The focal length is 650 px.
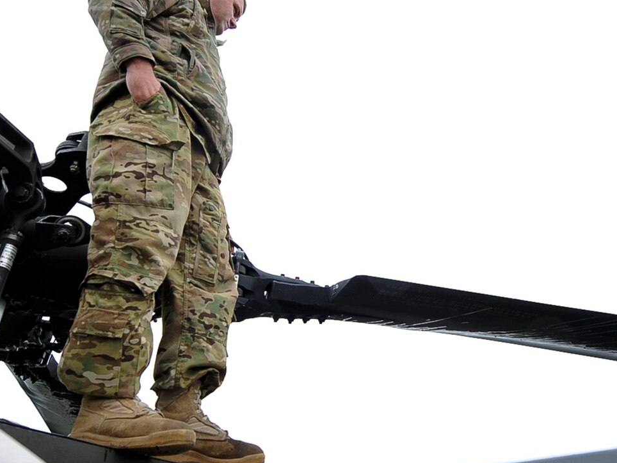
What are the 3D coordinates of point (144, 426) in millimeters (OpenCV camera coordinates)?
(-524, 638, 2148)

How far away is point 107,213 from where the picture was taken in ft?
8.20

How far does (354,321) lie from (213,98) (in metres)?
1.64

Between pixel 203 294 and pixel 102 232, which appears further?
pixel 203 294

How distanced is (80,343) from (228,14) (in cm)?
205

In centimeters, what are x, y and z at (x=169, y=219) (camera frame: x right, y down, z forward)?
(-52, -4, 258)

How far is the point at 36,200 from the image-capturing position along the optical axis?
3022 millimetres

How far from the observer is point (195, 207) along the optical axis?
304 cm

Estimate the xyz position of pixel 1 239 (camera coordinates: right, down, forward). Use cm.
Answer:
(-124, 4, 281)

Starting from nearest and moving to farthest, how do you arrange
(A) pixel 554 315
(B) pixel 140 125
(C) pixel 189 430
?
(C) pixel 189 430
(B) pixel 140 125
(A) pixel 554 315

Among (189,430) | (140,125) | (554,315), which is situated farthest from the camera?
(554,315)

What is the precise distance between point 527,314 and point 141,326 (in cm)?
207

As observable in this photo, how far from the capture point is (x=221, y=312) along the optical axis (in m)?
2.93

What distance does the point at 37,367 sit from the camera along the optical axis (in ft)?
15.9

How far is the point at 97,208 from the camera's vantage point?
252 cm

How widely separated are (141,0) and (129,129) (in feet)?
1.94

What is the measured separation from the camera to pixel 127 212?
2.50m

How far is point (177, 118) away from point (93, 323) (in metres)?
0.94

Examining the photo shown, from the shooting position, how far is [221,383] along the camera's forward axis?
113 inches

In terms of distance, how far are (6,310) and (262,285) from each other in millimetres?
1487

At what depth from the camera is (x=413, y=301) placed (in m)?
3.67

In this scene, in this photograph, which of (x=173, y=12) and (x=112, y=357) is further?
(x=173, y=12)
